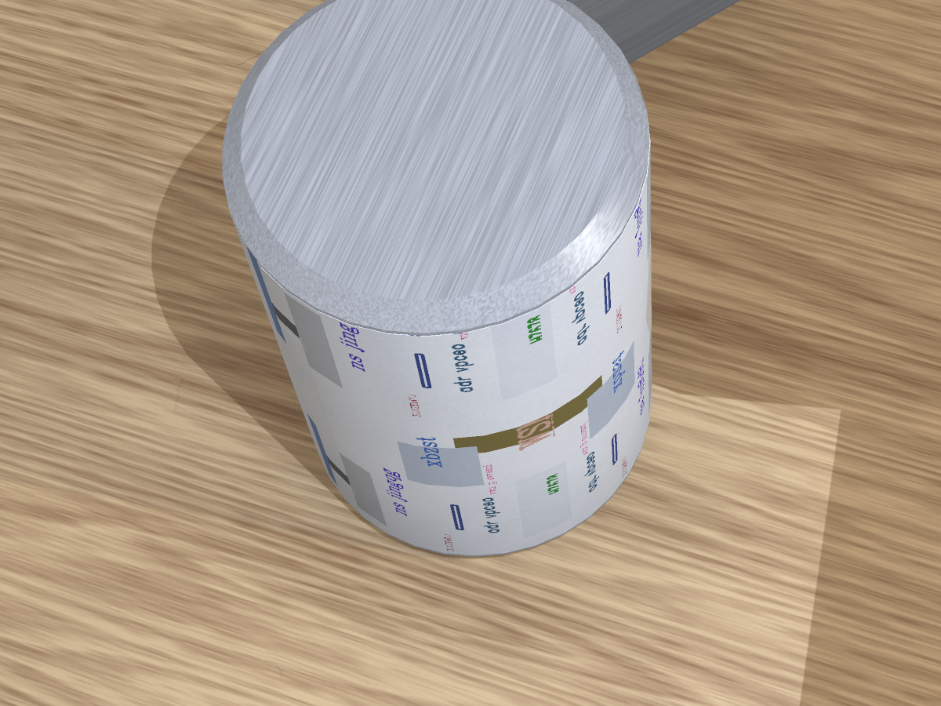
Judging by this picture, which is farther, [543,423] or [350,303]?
[543,423]

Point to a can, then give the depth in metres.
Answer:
(454, 259), 0.335 metres

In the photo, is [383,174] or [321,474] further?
[321,474]

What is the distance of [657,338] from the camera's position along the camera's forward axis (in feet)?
1.472

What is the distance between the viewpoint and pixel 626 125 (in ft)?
1.129

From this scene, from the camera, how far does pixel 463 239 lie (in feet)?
1.105

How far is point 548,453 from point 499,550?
43mm

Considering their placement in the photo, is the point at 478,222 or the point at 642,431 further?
the point at 642,431

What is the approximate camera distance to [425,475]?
38.8 cm

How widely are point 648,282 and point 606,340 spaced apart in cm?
2.0

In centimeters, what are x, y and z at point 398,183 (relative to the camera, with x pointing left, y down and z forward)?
(1.2, -2.8, 34.3)

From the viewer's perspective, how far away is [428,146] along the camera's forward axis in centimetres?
34.6

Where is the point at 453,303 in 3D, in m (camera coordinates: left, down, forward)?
(0.003, -0.008, 0.332)

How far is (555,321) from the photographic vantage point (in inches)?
13.50

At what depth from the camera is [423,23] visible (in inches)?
14.06

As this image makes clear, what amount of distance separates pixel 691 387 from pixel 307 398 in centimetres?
9.5

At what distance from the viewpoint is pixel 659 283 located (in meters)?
0.455

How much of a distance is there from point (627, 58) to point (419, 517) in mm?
132
